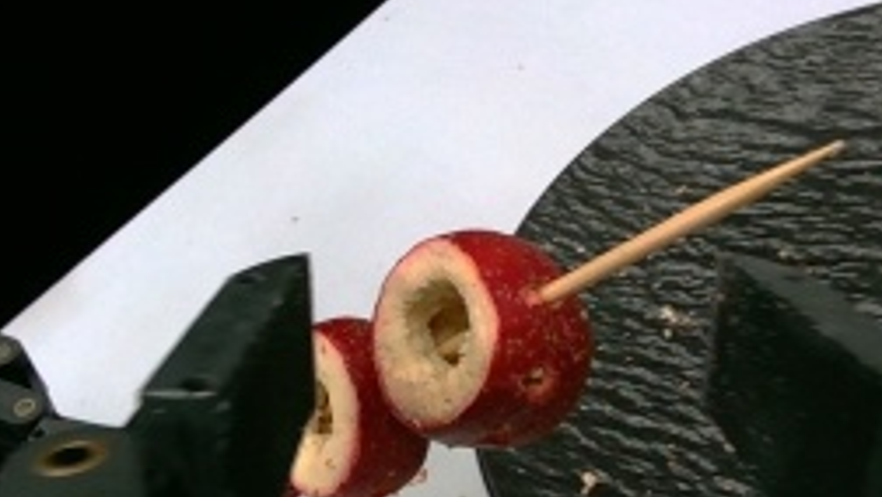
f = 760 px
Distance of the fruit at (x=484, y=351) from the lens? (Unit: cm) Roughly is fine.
roughly 11 cm
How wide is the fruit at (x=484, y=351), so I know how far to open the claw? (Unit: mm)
roughly 32 mm
